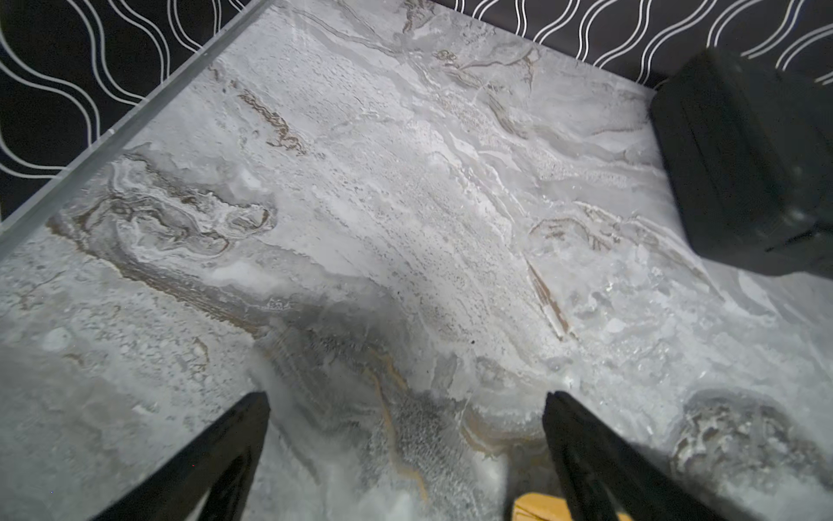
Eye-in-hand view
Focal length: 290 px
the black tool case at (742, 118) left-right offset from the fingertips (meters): 0.259 to the right
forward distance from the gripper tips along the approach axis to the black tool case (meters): 0.181
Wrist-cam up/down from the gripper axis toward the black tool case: up
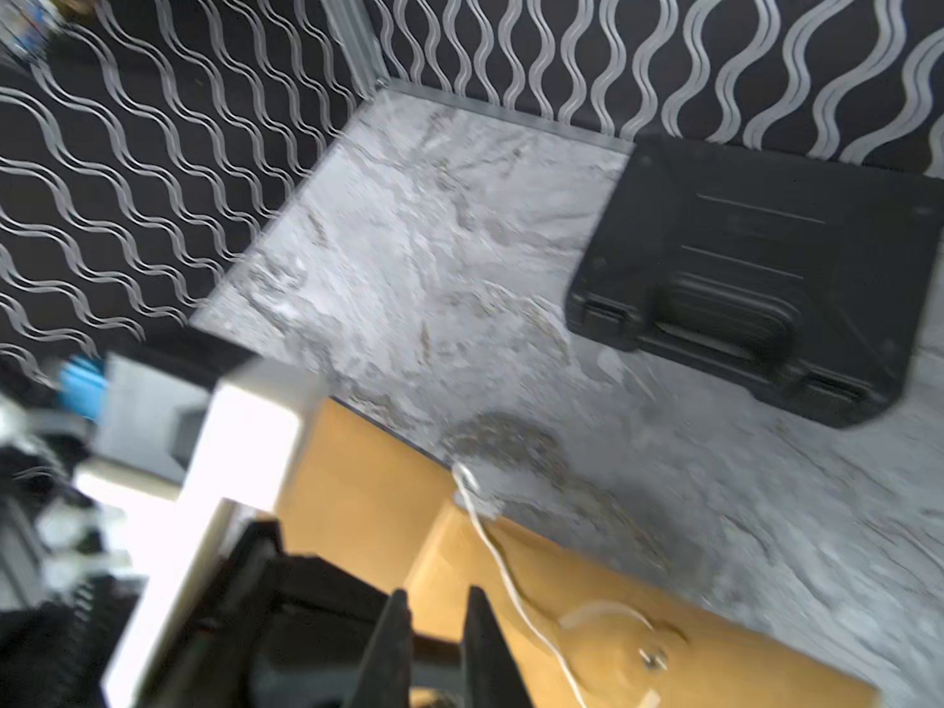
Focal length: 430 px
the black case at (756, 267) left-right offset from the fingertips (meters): 0.248 to the right
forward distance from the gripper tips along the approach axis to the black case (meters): 0.274
